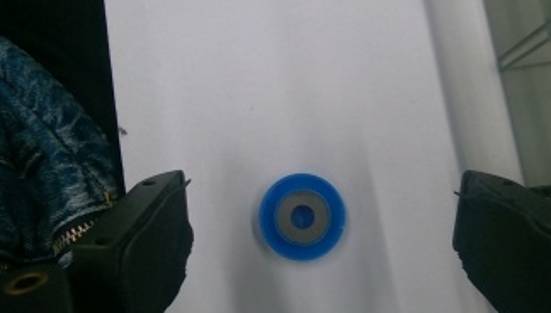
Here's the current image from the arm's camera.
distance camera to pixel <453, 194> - 13 cm
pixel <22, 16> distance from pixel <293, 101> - 19 cm
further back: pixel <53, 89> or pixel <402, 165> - pixel <53, 89>
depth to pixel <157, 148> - 13 cm
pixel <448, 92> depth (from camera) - 13 cm
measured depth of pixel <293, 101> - 14 cm
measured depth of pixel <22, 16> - 23 cm
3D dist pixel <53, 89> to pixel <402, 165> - 18 cm
